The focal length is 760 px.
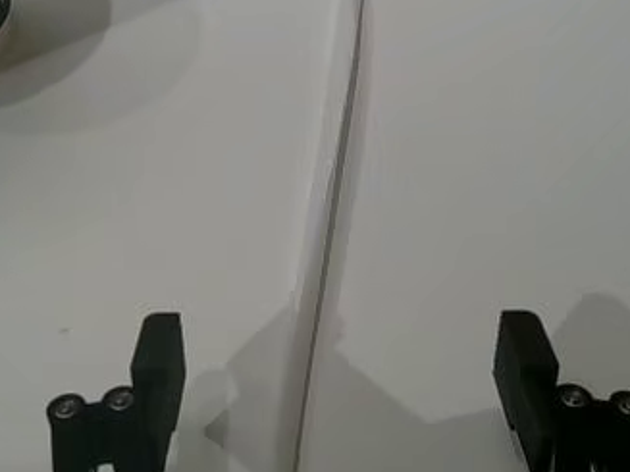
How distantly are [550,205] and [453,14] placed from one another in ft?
0.30

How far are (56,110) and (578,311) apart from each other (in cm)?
17.3

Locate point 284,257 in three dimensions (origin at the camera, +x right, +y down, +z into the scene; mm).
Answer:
(-9, 6, 214)

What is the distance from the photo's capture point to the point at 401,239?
0.713 feet

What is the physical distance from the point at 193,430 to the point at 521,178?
0.395 ft

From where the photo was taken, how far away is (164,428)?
0.15 m

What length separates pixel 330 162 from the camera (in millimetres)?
232

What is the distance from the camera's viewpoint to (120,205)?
0.22 m

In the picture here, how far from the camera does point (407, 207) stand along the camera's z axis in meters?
0.22

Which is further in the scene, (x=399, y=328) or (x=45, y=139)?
(x=45, y=139)

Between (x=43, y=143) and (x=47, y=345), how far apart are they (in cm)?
7.4

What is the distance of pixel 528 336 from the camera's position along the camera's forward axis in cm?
16.1

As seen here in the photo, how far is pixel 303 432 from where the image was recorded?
18.4 centimetres

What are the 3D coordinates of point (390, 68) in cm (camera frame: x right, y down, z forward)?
(2.6, -5.8, 26.0)

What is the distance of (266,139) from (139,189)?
0.04 m

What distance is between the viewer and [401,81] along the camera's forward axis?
0.26 m

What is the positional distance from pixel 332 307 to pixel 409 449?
42mm

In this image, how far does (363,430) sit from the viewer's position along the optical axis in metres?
0.18

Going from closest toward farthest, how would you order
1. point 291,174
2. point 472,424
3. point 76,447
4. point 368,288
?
point 76,447 → point 472,424 → point 368,288 → point 291,174

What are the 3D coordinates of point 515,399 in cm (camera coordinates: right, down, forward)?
(4.1, 3.3, 15.9)

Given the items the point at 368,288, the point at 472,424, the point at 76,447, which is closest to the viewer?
the point at 76,447

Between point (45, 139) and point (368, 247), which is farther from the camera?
point (45, 139)

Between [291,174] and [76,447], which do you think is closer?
[76,447]
